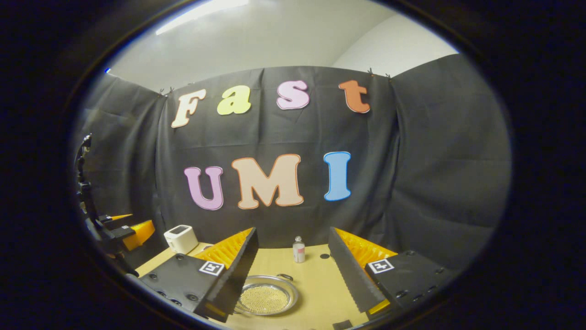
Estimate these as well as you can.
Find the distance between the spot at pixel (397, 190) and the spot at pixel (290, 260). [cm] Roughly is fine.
That's roughly 83cm.
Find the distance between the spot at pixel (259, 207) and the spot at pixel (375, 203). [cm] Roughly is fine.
That's roughly 75cm.
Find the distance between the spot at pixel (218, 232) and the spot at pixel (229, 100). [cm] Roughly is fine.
That's roughly 93cm.
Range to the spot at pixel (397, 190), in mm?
The spot at pixel (397, 190) sits about 798mm away.
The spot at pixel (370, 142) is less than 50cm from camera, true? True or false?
false
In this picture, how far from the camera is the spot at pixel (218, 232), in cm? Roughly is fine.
It's about 75cm away.
